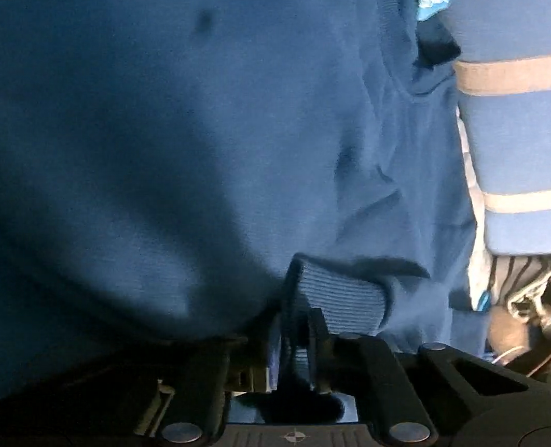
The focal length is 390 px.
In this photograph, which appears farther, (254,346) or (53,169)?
(254,346)

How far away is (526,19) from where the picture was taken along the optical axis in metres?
0.271

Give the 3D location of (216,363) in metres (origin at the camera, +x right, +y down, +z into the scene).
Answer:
(-0.014, 0.032, 0.082)

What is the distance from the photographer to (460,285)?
1.298ft

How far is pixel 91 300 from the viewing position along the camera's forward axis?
0.087m

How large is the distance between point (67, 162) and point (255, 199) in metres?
0.063

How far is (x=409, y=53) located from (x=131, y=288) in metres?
0.215

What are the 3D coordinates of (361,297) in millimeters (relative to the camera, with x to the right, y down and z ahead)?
(37, 32, 162)

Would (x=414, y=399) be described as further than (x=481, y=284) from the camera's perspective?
No

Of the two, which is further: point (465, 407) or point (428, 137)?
point (428, 137)

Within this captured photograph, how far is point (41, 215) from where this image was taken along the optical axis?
75mm

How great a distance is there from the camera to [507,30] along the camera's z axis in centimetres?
28.8

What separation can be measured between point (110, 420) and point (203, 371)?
0.95 inches

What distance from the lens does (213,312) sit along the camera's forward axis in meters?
0.117

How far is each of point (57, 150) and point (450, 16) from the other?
14.48 inches

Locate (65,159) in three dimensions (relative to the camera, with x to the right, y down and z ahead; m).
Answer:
(-0.048, -0.014, 0.077)

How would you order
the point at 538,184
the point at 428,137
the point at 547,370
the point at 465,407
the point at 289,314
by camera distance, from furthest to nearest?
the point at 547,370 → the point at 538,184 → the point at 428,137 → the point at 289,314 → the point at 465,407

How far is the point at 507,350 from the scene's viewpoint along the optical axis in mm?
566

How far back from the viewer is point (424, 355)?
0.086 m

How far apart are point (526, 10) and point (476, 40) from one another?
65 millimetres

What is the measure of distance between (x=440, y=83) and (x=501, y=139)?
0.183 m

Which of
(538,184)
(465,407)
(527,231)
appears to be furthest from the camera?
(527,231)

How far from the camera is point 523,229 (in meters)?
0.510
